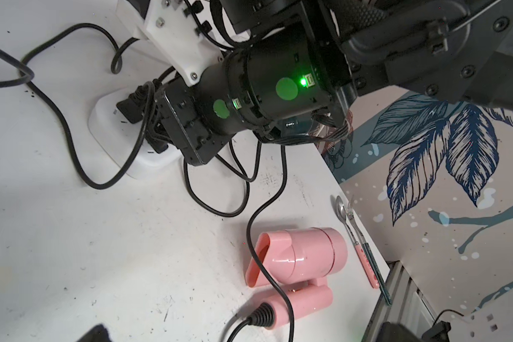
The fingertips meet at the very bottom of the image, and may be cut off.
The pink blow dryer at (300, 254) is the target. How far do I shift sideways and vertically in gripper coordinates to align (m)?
0.068 right, 0.156 down
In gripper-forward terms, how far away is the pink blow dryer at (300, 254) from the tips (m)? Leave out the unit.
0.216
